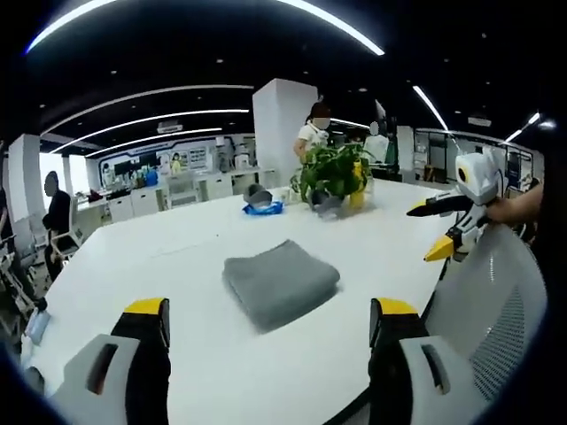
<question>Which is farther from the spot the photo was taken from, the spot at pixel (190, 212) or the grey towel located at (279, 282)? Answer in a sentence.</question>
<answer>It would be the spot at pixel (190, 212).</answer>
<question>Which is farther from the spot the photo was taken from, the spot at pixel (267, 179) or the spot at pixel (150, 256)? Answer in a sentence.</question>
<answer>It would be the spot at pixel (267, 179).</answer>
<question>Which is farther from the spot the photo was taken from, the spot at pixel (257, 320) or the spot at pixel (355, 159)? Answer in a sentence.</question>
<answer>It would be the spot at pixel (355, 159).</answer>
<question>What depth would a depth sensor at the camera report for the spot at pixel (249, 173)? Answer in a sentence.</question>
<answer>The depth is 122.1 inches.</answer>
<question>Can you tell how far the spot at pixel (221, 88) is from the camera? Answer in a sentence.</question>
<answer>I'd say 134.3 inches.</answer>
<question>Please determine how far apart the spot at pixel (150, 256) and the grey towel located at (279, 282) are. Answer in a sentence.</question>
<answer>They're about 16.8 inches apart.</answer>
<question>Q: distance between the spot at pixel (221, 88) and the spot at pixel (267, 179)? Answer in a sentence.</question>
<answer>They're about 95.8 inches apart.</answer>
